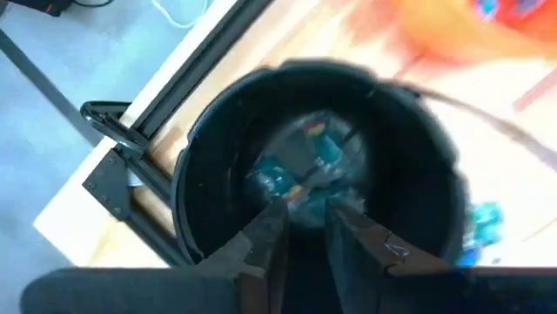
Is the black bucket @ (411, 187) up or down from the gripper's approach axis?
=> down
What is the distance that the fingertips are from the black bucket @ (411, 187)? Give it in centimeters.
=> 14.4
